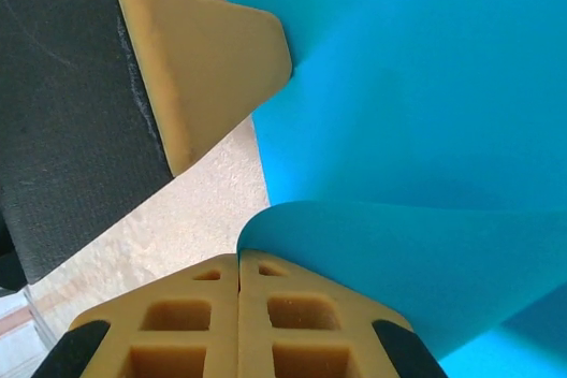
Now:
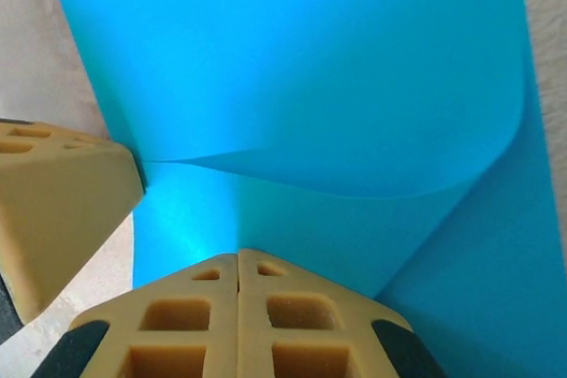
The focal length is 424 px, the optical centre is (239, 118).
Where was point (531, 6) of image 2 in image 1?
out of view
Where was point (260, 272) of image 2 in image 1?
on the gripper
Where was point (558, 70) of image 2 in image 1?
out of view
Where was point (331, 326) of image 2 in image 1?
on the gripper
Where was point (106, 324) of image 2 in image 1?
on the gripper
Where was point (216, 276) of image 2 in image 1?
on the gripper
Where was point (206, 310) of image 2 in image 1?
on the gripper
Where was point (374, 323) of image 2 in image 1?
on the gripper
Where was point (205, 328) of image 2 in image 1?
on the gripper
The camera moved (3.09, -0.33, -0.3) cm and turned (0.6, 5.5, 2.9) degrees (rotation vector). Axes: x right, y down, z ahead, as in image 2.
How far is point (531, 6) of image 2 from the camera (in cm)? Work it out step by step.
Same point in image 1: out of view, so can't triangulate
Depth ~ 4.5 cm
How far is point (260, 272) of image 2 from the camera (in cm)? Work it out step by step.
Same point in image 1: it moves with the camera, so can't triangulate
Depth ~ 8.3 cm
